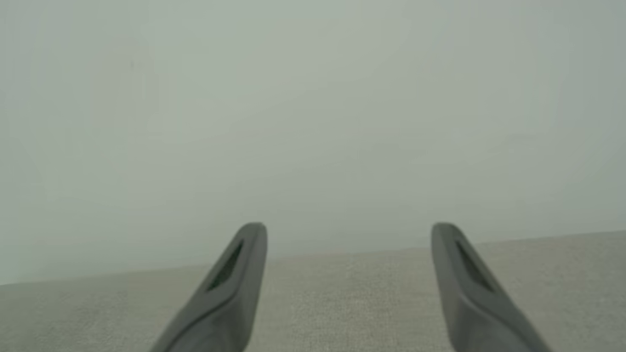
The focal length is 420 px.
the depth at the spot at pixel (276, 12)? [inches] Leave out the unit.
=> 23.4
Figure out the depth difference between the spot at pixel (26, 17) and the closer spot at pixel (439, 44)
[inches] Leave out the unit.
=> 3.7
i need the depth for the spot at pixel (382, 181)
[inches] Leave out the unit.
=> 25.2
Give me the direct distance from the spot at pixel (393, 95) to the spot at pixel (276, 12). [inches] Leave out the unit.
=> 7.8
